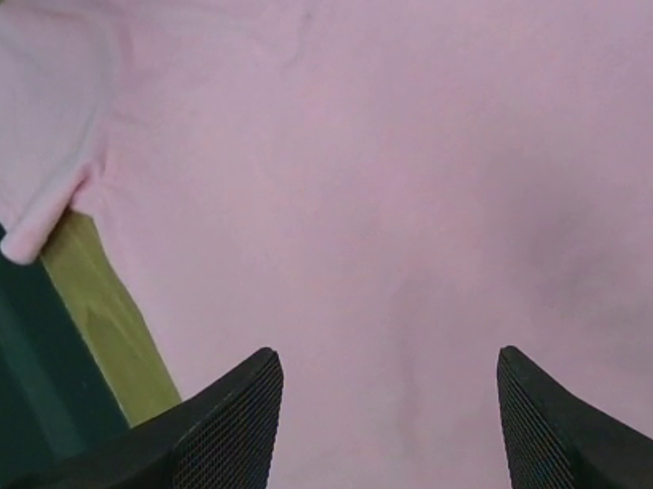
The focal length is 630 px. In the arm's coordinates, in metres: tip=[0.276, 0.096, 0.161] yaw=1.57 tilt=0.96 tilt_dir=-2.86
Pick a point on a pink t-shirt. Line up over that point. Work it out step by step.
Pink t-shirt: pixel (379, 137)
Spot straight below the gripper: (517, 333)
Error right in the image ~ -0.065 m
Error up in the image ~ 0.095 m
Image right, in the arm's axes = (cos(yaw), sin(yaw)) = (cos(1.57), sin(1.57)) = (0.001, 1.000)
Image up, in the arm's axes = (-sin(yaw), cos(yaw)) = (-1.000, 0.001)
Move = error right * image right + error up * image up = -0.065 * (0.001, 1.000) + 0.095 * (-1.000, 0.001) = (-0.095, -0.065) m
Target = tip + move = (0.276, 0.096) + (-0.095, -0.065) = (0.181, 0.031) m
Length of the move = sqrt((-0.095)**2 + (-0.065)**2) = 0.115 m
Lined up already (within 0.02 m)? 0.115 >= 0.02, so no
